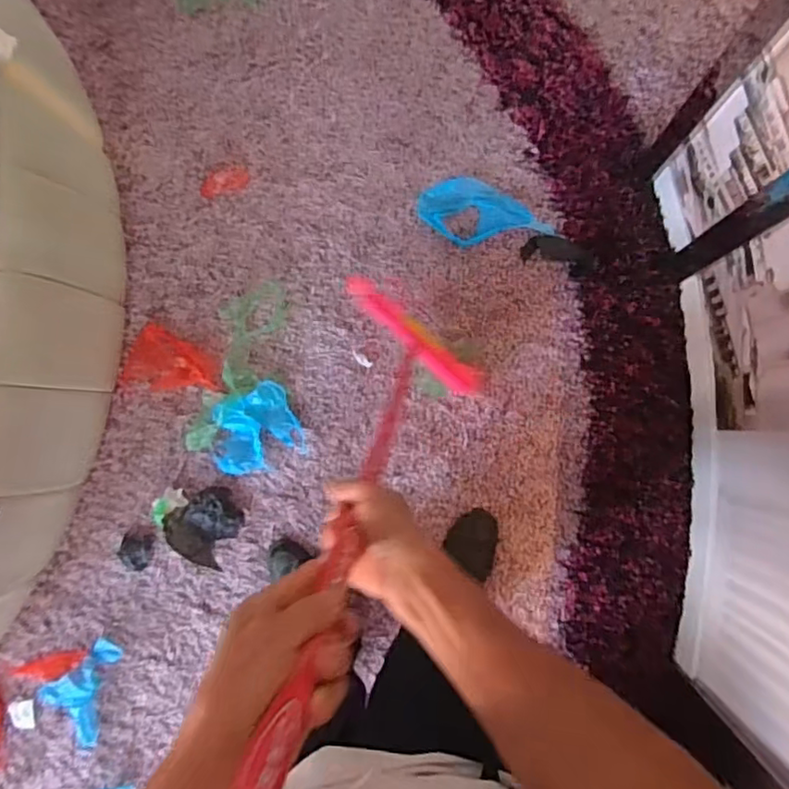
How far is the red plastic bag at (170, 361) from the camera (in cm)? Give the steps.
Opposite edges: (119, 374), (221, 374)
Real size ≈ 21.6 cm
Apparent size = 221 - 119 = 102 px
Focal length ≈ 580 px
Distance from the camera = focal length · real size / apparent size = 580 · 21.6 / 102 = 122.8 cm
